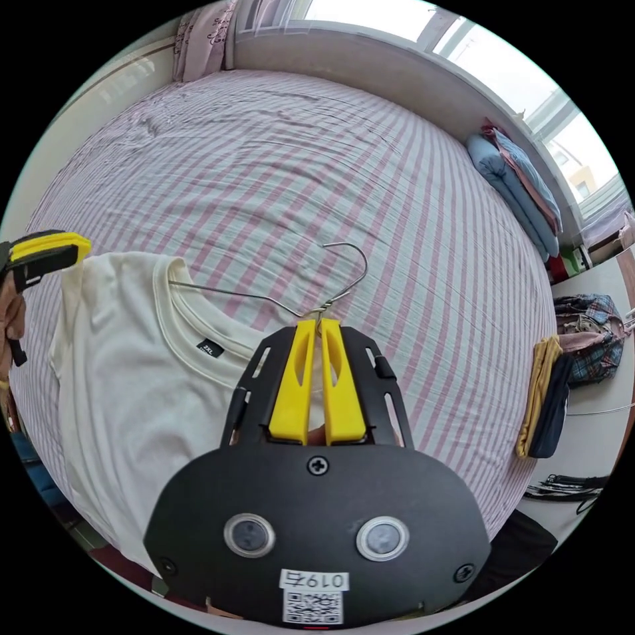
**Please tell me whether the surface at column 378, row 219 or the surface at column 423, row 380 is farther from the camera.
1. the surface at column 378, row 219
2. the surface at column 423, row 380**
1. the surface at column 378, row 219

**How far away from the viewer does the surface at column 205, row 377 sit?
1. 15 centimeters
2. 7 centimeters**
1. 15 centimeters

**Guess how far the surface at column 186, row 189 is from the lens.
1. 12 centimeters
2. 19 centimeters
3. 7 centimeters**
2. 19 centimeters

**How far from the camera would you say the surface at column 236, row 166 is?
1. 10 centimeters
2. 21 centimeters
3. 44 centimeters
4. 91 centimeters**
2. 21 centimeters

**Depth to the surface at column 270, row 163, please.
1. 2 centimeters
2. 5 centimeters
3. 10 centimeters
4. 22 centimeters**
4. 22 centimeters

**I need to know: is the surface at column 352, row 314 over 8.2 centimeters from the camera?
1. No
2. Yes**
2. Yes

